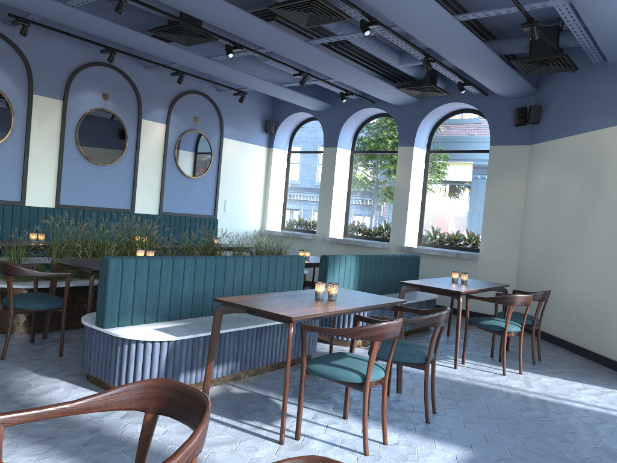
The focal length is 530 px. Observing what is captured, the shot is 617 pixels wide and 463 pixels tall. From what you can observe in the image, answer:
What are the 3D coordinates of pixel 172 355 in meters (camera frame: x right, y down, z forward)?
(-0.94, 0.86, 3.69)

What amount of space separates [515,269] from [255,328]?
5.04m

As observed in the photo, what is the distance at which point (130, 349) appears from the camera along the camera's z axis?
362cm

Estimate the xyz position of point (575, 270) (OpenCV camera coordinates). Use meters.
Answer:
(3.28, 0.48, 6.55)

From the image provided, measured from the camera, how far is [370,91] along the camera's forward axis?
840cm

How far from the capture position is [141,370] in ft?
11.9

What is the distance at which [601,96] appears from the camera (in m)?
6.34

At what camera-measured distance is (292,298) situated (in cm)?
388

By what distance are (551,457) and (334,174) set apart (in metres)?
7.22

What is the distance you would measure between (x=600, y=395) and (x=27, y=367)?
4.82 m

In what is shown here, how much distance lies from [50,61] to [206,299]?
16.5ft

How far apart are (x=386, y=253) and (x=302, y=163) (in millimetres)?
2974

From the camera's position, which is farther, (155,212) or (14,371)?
(155,212)

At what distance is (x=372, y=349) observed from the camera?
3089mm

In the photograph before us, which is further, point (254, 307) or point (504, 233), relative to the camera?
point (504, 233)

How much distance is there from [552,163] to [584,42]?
6.19 feet

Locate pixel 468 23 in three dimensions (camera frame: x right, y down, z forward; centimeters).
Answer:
(191, -249, 638)

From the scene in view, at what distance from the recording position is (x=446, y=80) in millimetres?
8711

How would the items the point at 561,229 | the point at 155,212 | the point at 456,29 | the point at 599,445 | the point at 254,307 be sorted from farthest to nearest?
the point at 155,212, the point at 561,229, the point at 456,29, the point at 599,445, the point at 254,307

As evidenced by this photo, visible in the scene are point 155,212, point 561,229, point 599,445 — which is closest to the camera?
point 599,445

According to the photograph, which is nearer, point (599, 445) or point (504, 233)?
point (599, 445)

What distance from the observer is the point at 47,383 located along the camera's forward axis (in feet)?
12.5

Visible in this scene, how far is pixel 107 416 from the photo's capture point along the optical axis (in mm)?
3347
